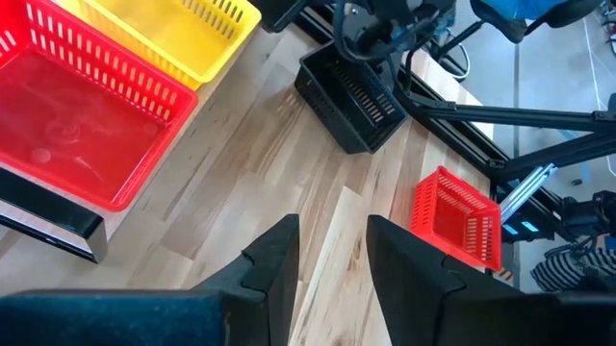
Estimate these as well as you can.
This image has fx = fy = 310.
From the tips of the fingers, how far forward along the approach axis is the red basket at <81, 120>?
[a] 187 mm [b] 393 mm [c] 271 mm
a
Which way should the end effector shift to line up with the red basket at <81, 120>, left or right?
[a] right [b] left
b
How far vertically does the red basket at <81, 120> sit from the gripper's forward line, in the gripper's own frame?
6 mm up
